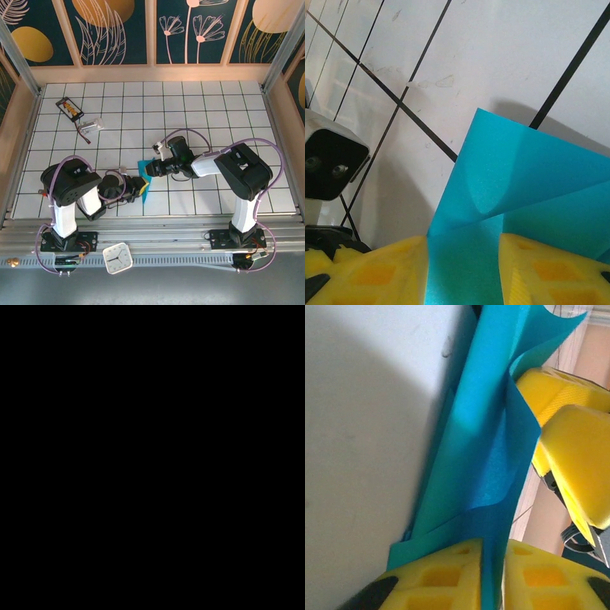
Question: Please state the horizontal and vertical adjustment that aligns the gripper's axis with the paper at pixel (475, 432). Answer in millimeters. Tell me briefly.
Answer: I'd say 5 mm to the left and 45 mm up.

